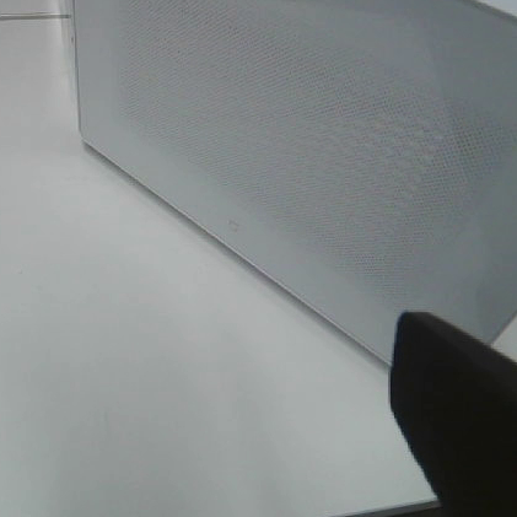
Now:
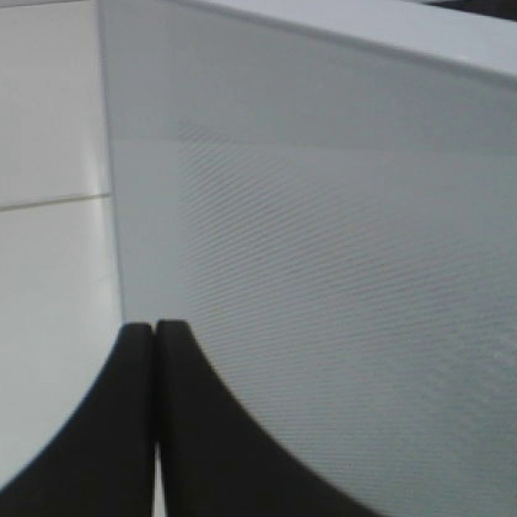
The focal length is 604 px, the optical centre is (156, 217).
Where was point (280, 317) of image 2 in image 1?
[167, 57]
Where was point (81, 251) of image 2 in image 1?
[45, 54]
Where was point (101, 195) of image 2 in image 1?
[61, 16]
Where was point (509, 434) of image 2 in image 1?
[263, 101]
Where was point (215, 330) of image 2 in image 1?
[133, 76]
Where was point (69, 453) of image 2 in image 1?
on the gripper
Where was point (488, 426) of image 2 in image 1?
[255, 100]
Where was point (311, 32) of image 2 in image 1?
out of view
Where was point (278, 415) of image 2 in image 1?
[166, 126]
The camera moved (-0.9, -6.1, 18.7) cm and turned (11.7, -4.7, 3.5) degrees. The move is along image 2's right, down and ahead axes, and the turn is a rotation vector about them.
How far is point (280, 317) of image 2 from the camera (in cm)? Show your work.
Match in image 1: (167, 57)
Lens distortion: small
Corrected for the turn = (167, 57) rotated by (-11.7, 4.7, -3.5) degrees = (210, 182)
Parallax in y = 182 - 317 = -135 px
Pixels from centre = 182 - 217 = -35 px
Depth = (focal length · move down - pixels from centre · move ahead) / parallax = (604 · (-6.1) - (-35) · 18.7) / (-135) = (-3684.4 - (-654.5)) / (-135) = -3029.9 / (-135) = 22.4 cm
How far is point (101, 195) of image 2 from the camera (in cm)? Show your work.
Match in image 1: (61, 16)
Lens distortion: small
Corrected for the turn = (61, 16) rotated by (-11.7, 4.7, -3.5) degrees = (107, 152)
Parallax in y = 152 - 195 = -43 px
Pixels from centre = 152 - 217 = -65 px
Depth = (focal length · move down - pixels from centre · move ahead) / parallax = (604 · (-6.1) - (-65) · 18.7) / (-43) = (-3684.4 - (-1215.5)) / (-43) = -2468.9 / (-43) = 57.4 cm
